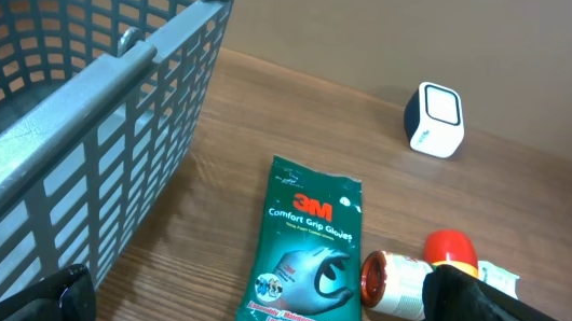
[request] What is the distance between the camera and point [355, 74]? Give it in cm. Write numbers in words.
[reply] seventy-five centimetres
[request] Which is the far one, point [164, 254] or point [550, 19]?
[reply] point [550, 19]
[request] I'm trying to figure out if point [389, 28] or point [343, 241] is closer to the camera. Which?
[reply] point [343, 241]
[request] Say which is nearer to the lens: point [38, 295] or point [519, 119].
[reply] point [38, 295]
